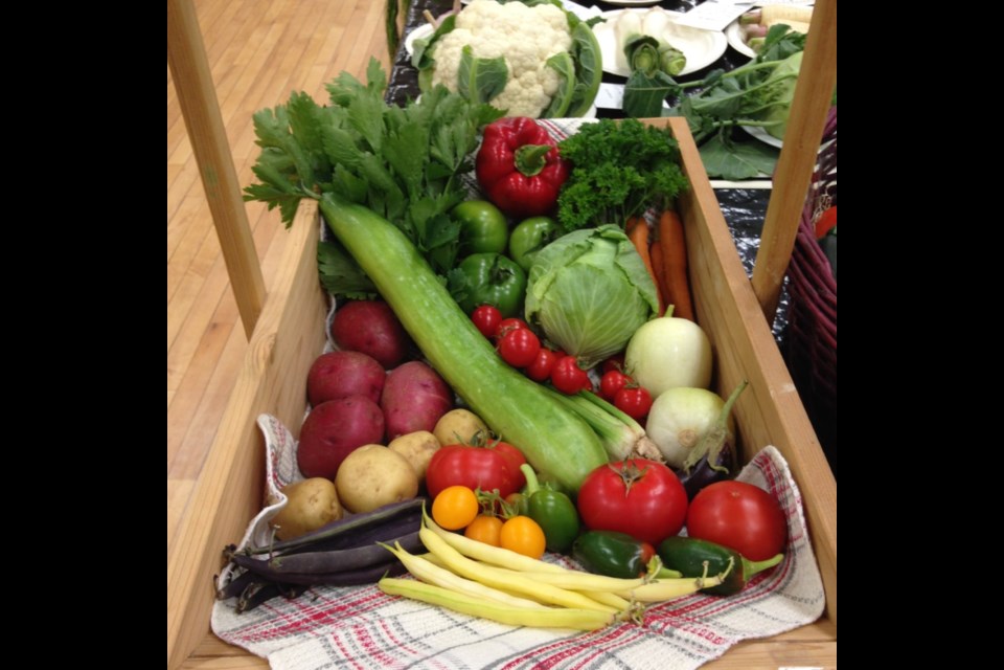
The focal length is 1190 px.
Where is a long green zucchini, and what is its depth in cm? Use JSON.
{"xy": [464, 349], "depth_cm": 105.8}
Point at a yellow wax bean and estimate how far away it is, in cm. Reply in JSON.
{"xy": [496, 608], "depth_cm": 82.9}
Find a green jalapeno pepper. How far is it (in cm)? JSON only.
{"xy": [715, 562], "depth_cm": 85.5}
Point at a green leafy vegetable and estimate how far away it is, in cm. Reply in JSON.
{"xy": [370, 163], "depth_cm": 111.8}
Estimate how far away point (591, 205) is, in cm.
115.5
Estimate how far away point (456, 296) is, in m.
1.122
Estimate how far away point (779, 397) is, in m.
0.899
